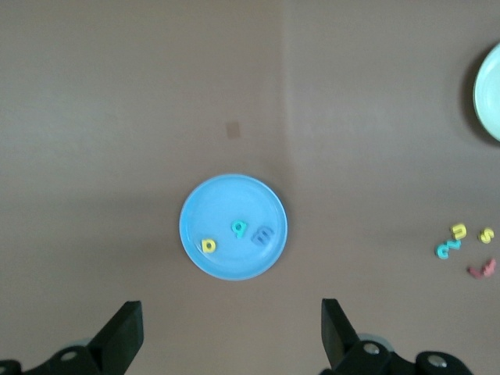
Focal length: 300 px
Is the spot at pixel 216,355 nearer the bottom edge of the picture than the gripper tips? Yep.
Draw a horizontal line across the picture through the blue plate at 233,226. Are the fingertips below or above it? Below.
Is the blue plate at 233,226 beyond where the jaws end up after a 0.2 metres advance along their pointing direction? Yep.
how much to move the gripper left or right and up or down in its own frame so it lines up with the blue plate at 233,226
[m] 0.027 metres to the left, 0.041 metres down.
